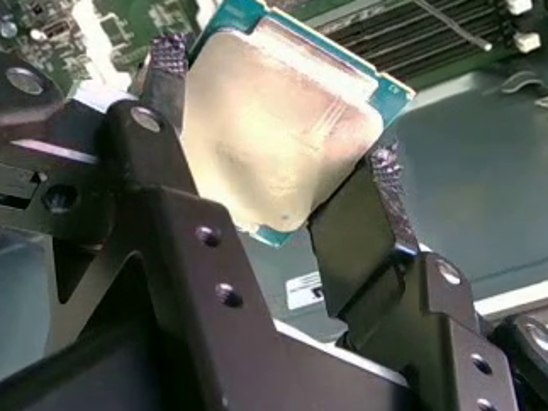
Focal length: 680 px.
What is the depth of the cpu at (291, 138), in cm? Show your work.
True span ~ 4.0 cm
Edges: (187, 74), (350, 174)
Apparent span = sqrt((350 - 187)**2 + (174 - 74)**2) = 191 px
Depth = focal length * true span / apparent span = 680 * 4.0 / 191 = 14.2 cm
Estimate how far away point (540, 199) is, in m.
0.253
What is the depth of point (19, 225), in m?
0.108
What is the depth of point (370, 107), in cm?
14.0
